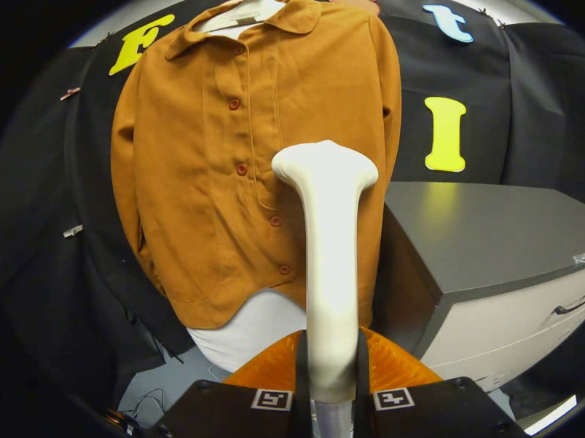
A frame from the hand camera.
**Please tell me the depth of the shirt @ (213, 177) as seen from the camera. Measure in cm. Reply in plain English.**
About 29.8 cm.

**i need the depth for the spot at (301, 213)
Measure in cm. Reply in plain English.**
Close to 29.2 cm.

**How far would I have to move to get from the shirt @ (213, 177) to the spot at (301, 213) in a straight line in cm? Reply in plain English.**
Roughly 12.8 cm in a straight line.

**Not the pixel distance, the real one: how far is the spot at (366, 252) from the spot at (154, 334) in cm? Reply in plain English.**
Roughly 138.8 cm in a straight line.

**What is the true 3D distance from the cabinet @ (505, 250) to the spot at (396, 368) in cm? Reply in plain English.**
Approximately 17.6 cm.

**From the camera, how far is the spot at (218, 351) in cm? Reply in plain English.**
The spot at (218, 351) sits about 38.8 cm away.

